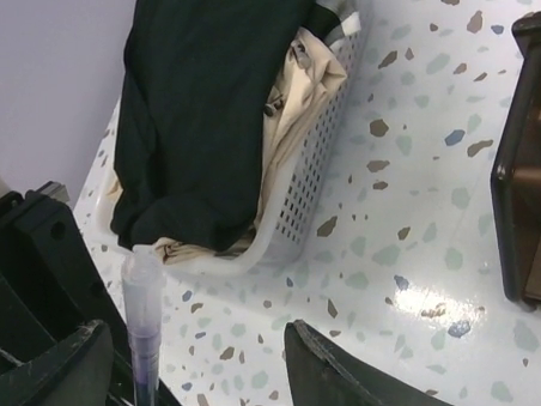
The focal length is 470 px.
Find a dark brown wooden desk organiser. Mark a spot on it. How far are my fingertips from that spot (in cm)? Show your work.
Where the fingertips would meet: pixel (196, 330), depth ≈ 14.9 cm
Dark brown wooden desk organiser: pixel (533, 191), depth ≈ 23.1 cm
Ahead = object depth - fingertip depth = 23.1 - 14.9 = 8.2 cm
Right of the fingertips ≈ 16.6 cm
Down from the fingertips ≈ -5.9 cm
Straight-line distance = sqrt(ahead^2 + right^2 + down^2) = sqrt(8.2^2 + 16.6^2 + (-5.9)^2) = 19.4 cm
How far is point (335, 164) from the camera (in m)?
0.46
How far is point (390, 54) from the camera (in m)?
0.44
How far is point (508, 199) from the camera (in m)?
0.23
